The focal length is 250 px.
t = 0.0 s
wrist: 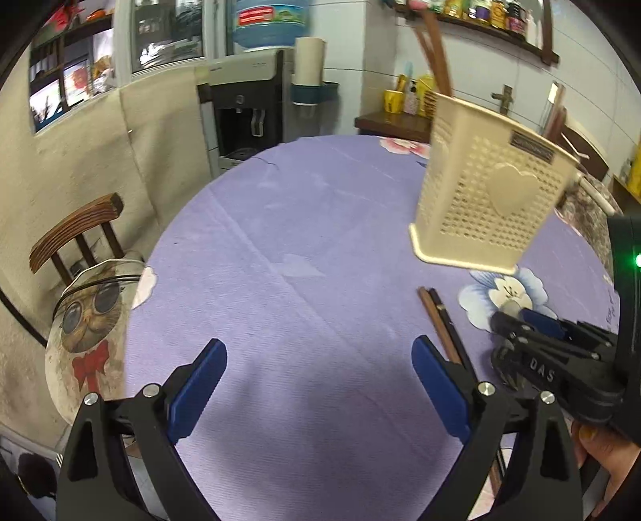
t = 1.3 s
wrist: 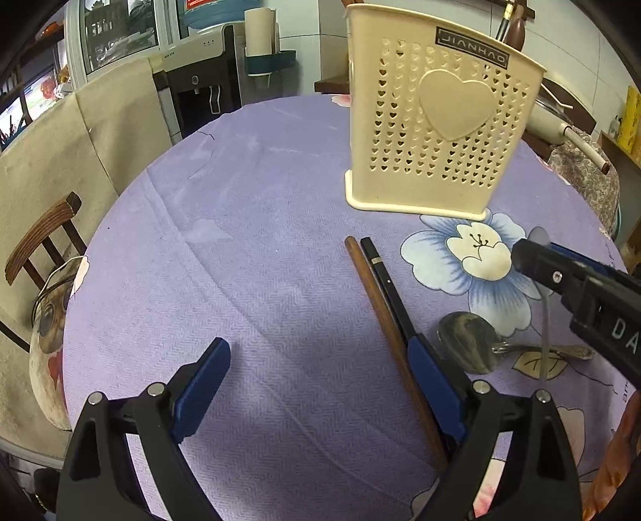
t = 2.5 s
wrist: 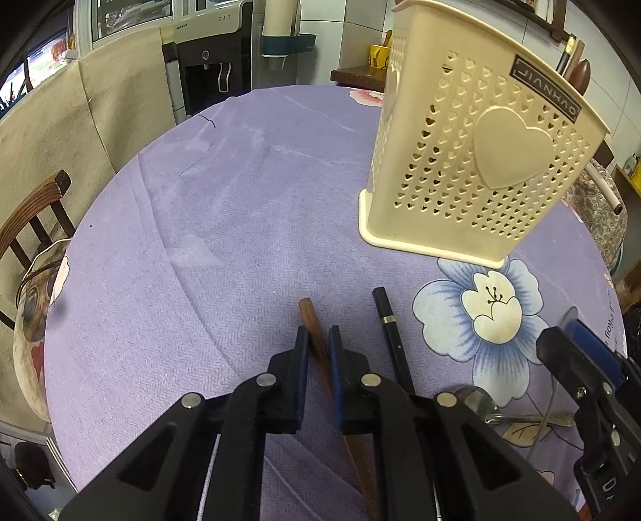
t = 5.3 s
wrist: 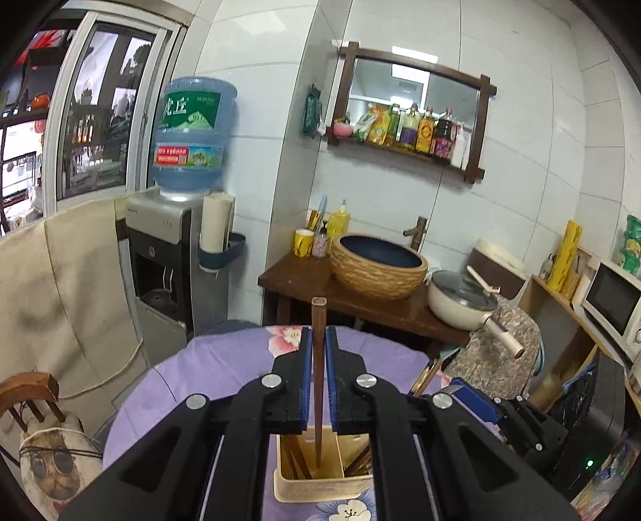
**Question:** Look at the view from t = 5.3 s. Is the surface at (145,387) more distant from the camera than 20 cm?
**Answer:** Yes.

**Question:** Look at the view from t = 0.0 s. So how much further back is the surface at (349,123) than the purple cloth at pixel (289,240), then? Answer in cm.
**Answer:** Something like 57.8 cm.

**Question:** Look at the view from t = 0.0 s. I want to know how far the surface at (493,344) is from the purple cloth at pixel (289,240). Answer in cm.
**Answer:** I get 21.9 cm.

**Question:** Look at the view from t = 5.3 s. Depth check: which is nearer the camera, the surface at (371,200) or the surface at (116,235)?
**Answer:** Going with the surface at (116,235).

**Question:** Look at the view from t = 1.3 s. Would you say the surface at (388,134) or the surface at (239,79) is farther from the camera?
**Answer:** The farther one is the surface at (239,79).

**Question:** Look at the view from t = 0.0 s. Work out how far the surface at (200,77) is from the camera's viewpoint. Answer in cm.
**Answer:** Somewhere near 61.3 cm.

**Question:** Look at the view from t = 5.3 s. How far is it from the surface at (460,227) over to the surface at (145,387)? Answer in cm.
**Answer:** My estimate is 131.2 cm.

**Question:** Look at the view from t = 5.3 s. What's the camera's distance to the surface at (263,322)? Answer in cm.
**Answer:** Its depth is about 104.0 cm.

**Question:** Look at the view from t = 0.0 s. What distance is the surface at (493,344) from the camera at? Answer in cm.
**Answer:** Maybe 16.5 cm.

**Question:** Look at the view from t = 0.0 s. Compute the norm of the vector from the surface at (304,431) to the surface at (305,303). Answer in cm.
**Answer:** Looks like 9.9 cm.

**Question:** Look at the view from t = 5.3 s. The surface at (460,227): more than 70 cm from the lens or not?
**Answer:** Yes.

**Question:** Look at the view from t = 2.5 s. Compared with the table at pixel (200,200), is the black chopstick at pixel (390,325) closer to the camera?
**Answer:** Yes.

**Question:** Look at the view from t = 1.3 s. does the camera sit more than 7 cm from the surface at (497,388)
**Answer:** Yes.

